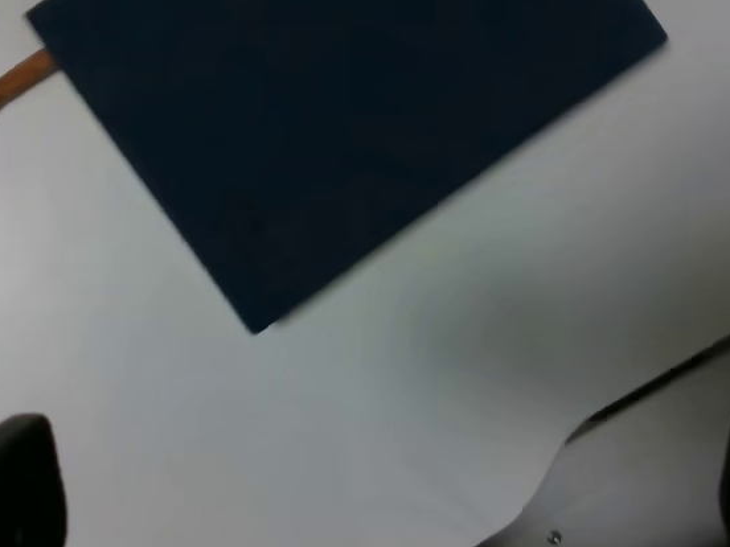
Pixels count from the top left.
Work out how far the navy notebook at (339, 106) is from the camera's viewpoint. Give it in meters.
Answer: 0.332 meters
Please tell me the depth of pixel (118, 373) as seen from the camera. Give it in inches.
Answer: 13.5 inches
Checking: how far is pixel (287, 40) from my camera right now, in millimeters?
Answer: 329 millimeters
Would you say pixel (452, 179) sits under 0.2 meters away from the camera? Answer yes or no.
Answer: no
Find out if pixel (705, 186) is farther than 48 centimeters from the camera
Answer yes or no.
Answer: no
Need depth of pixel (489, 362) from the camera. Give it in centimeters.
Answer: 36.3 centimeters
